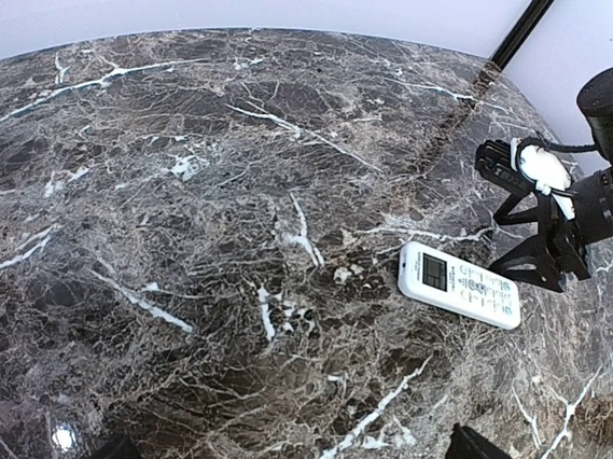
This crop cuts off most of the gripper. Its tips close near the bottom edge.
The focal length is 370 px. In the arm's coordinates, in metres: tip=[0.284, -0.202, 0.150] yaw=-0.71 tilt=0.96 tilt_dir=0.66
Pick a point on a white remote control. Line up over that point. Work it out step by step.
White remote control: at (439, 279)
Spot straight below the gripper: (235, 452)
Offset right in the picture ≈ 0.159 m
Offset up in the picture ≈ 0.128 m
Picture right, in the arm's axes = (cos(yaw), sin(yaw)) = (cos(-0.71), sin(-0.71)) = (0.758, -0.652)
Picture up, in the arm's axes = (-sin(yaw), cos(yaw)) = (0.652, 0.758)
Move = offset right * picture right + offset up * picture up = 0.159 * (0.758, -0.652) + 0.128 * (0.652, 0.758) = (0.204, -0.007) m
Goal = tip + move = (0.284, -0.202) + (0.204, -0.007) = (0.488, -0.209) m
Length of the move = sqrt(0.204^2 + (-0.007)^2) = 0.204 m
Lined up to begin with (within 0.02 m)? 0.204 >= 0.02, so no
